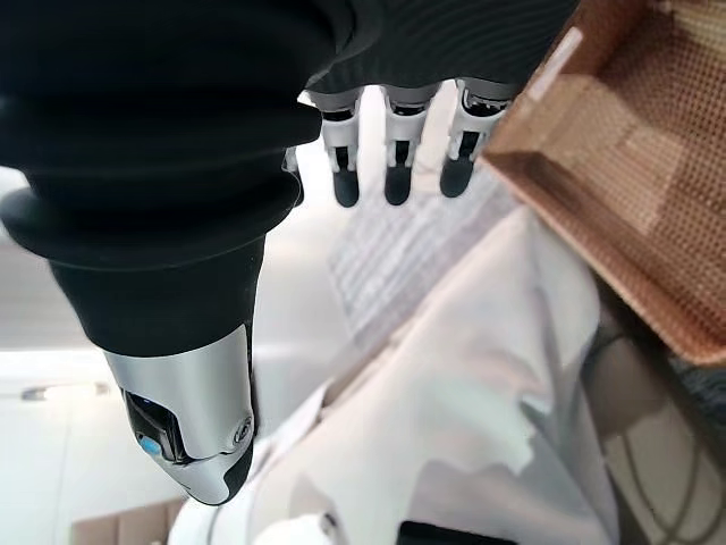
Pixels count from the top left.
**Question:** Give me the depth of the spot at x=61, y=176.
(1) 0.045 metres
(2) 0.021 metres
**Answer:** (1)

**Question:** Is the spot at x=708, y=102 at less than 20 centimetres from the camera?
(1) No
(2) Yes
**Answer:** (1)

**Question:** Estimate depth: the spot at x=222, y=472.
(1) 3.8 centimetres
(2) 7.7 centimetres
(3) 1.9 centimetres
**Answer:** (2)

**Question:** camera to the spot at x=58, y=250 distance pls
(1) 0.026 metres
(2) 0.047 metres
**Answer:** (2)

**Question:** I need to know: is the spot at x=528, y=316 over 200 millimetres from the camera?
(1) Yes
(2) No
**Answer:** (1)

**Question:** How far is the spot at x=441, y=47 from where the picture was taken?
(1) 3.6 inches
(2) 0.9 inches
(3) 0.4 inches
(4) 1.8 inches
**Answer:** (1)

